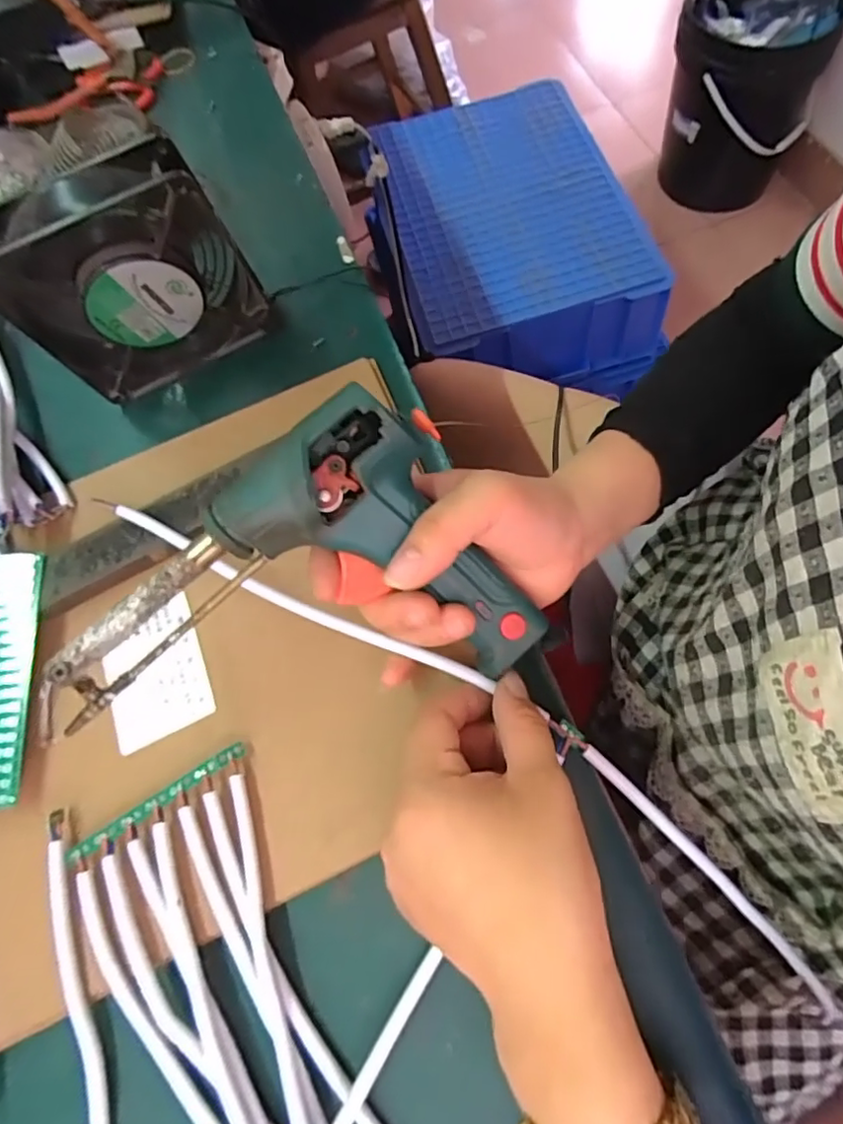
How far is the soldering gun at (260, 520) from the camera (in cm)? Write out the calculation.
Edge pixels: (39, 692), (548, 624)
True size ~ 23.2 cm
Apparent size = sqrt((548 - 39)**2 + (692 - 624)**2) = 514 px
Focal length ~ 600 px
Depth = focal length * true size / apparent size = 600 * 23.2 / 514 = 27.1 cm
